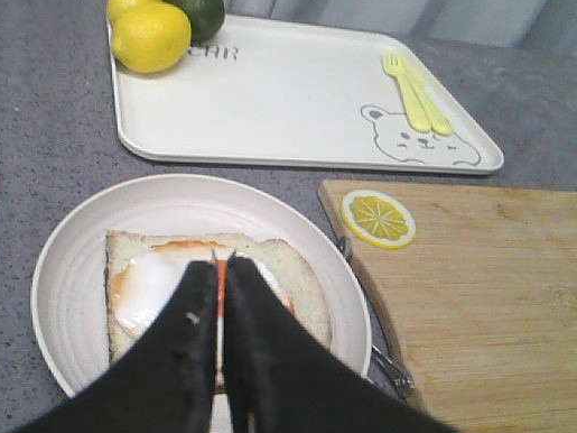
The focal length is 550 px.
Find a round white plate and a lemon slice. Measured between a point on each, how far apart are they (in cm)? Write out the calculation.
Round white plate: pixel (159, 203), depth ≈ 38.9 cm
Lemon slice: pixel (373, 214), depth ≈ 42.1 cm
Gap in the image plane ≈ 16.1 cm
Depth gap = 42.1 − 38.9 = 3.2 cm
Straight-line distance = √(gap in the image plane² + depth gap²) = √(16.1² + 3.2²) = 16.4 cm
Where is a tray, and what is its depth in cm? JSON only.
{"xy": [279, 93], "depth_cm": 56.2}
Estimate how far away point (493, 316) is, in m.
0.37
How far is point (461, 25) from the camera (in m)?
0.80
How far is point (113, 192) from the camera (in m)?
0.37
